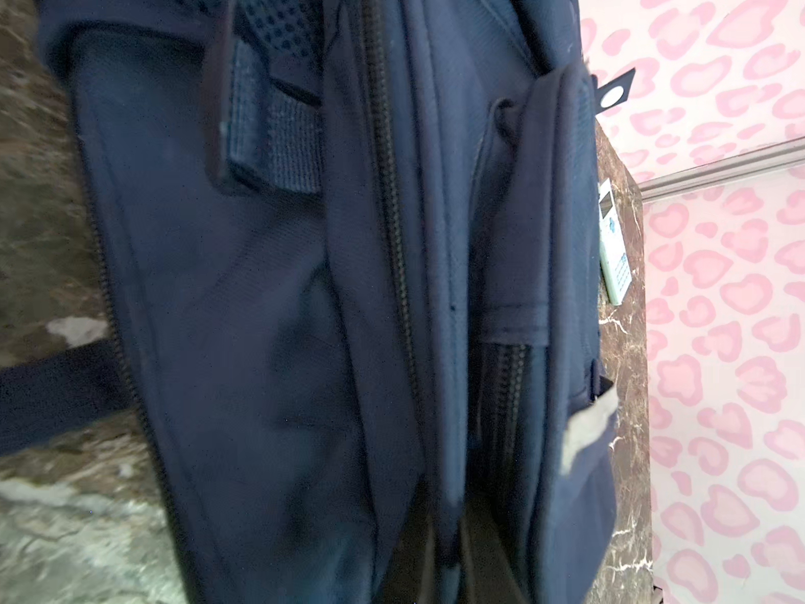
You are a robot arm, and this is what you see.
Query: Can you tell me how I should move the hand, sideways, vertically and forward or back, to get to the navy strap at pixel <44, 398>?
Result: It's 136 millimetres left, 7 millimetres up and 26 millimetres forward.
